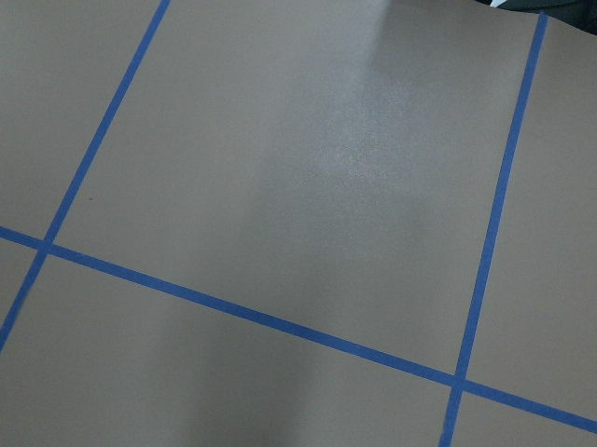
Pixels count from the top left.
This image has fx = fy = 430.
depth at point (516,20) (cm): 47
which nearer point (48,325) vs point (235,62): point (48,325)
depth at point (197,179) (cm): 42
